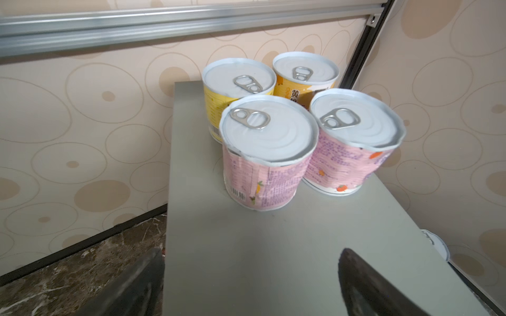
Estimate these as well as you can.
Quick one: gripper-relative move to the yellow can at (238, 82), all three components?
=> left 0.4 inches, up 2.8 inches, forward 5.0 inches
sideways move needed to align with the orange-yellow can at (305, 72)?
=> right 2.5 inches
To aim straight at the orange-yellow can at (305, 72), how far up or down in the gripper's own frame should the gripper travel?
=> up 3.1 inches
How far should the end effector advance along its axis to be level with the orange-yellow can at (305, 72)?
=> 5.9 inches
